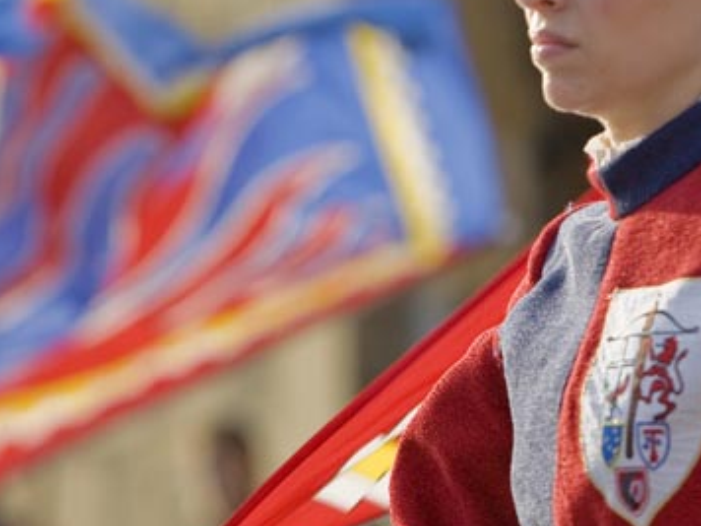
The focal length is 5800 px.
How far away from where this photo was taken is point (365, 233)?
13.0 meters

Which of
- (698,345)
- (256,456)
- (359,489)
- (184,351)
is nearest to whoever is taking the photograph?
(698,345)

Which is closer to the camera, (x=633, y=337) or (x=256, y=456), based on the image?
(x=633, y=337)

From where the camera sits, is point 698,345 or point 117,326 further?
point 117,326

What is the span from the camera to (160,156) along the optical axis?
13.8 m

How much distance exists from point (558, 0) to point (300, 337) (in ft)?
46.3

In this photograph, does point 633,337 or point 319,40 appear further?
point 319,40

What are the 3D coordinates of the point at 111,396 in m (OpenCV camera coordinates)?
(-0.52, 0.29, 12.65)

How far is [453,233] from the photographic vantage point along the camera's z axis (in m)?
13.1

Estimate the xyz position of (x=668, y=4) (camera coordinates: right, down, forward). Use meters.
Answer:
(0.24, -0.19, 4.32)

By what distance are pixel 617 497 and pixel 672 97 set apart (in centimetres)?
40

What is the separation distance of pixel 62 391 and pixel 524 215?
5925 mm

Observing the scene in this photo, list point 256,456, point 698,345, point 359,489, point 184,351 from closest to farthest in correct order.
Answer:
1. point 698,345
2. point 359,489
3. point 184,351
4. point 256,456

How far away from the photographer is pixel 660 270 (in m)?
4.19

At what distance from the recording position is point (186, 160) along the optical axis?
13.7 m

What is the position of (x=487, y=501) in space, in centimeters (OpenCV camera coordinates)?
(11, 19, 464)

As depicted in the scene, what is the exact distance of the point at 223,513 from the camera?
54.5 ft

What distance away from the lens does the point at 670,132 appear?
170 inches

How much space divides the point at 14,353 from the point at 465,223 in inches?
41.6

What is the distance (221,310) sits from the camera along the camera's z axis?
1273 centimetres

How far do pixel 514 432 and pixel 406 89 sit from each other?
9291 mm

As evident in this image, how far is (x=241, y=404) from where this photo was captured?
1898 cm

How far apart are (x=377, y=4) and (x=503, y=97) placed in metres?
4.39
